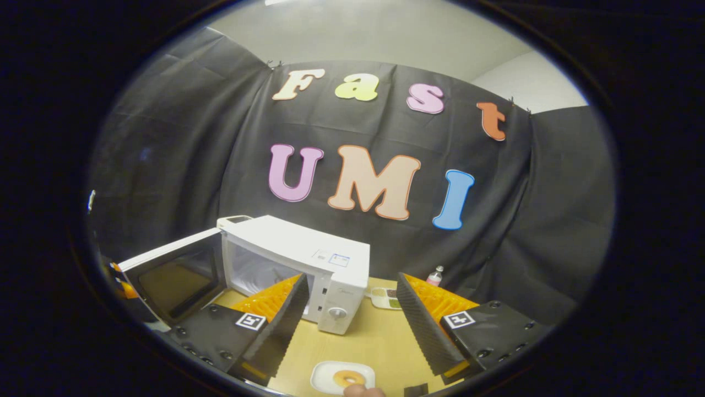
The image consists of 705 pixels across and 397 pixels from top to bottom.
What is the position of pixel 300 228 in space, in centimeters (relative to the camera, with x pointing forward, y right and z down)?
(62.5, -19.5, 11.2)

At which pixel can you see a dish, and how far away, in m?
(385, 298), 0.610 m

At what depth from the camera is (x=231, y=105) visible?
71.4 centimetres

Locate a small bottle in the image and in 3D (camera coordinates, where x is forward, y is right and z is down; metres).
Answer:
[435,275], at (0.637, 0.348, 0.359)

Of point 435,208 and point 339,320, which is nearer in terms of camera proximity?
point 339,320

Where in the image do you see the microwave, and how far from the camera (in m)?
(297, 253), 0.420 m

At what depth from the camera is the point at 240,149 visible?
82.8 centimetres

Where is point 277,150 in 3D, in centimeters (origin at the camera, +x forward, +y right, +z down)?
(80.5, -38.2, -29.0)

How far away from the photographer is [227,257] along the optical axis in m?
0.399

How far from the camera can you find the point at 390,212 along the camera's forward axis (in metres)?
0.776

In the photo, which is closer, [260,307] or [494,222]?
[260,307]

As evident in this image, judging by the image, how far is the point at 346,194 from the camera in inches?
31.10

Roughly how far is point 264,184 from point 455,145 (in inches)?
38.59

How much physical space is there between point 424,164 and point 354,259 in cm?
56.1

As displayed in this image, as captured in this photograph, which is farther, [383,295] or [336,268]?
[383,295]

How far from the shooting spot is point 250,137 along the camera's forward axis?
0.826 m

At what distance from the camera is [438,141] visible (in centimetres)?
72.8

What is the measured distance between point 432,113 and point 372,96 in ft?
1.043

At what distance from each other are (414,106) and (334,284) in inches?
35.94

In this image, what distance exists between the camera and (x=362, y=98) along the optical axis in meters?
0.757

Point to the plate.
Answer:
[325,380]
